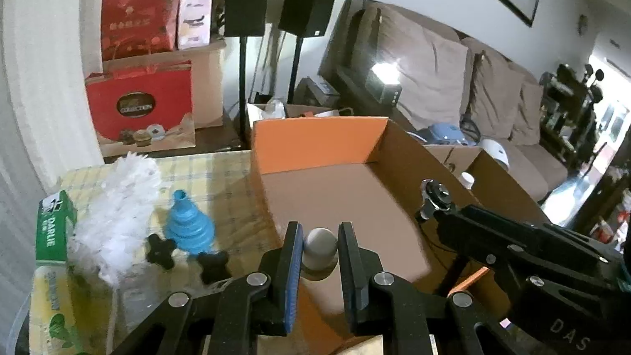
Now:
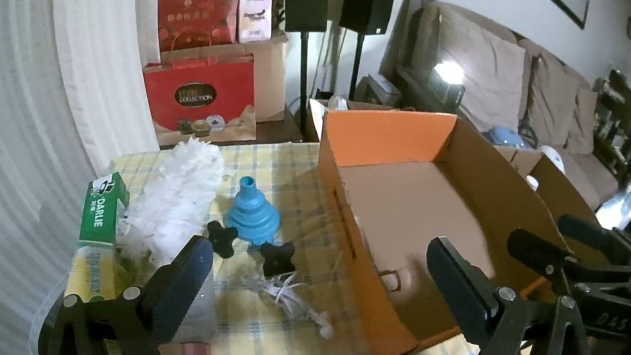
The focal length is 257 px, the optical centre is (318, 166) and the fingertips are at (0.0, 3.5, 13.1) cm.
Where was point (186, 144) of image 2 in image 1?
[125, 159]
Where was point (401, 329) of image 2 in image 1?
[327, 329]
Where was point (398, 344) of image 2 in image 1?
[329, 343]
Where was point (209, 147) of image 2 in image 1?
[147, 161]
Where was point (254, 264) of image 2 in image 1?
[193, 273]
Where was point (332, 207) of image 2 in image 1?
[263, 214]
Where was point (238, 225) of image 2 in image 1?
[176, 236]
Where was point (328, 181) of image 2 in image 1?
[257, 189]
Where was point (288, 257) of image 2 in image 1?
[223, 265]
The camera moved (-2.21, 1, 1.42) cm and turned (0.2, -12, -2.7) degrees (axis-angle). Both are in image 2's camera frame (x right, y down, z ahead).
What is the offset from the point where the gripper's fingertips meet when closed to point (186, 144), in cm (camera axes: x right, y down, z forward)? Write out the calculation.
Match in image 1: (125, 159)
Lens distortion: too large to triangulate
Depth: about 31.0 cm
Right of the camera: about -17.6 cm
Down from the camera: about -2.9 cm
Offset = (right, down, depth) - fingertips = (-17.6, -2.9, 31.0) - (0.0, 3.5, 13.1) = (-17.6, -6.4, 17.9) cm
Is that point where the fingertips would close? no
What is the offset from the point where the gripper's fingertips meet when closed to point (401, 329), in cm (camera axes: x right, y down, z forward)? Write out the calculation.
Match in image 1: (327, 329)
Lens distortion: too large to triangulate
Depth: about 13.5 cm
Right of the camera: about 5.3 cm
Down from the camera: about 10.6 cm
Offset = (right, down, depth) - fingertips = (5.3, 10.6, 13.5) - (0.0, 3.5, 13.1) = (5.3, 7.1, 0.4) cm
Is that point where the fingertips would close? no
